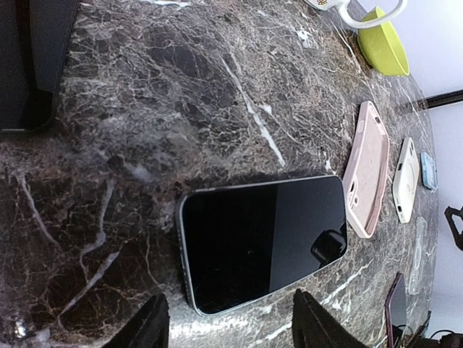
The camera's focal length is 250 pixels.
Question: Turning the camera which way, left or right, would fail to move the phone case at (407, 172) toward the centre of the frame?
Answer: left

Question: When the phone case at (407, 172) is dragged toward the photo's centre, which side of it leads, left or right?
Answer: left

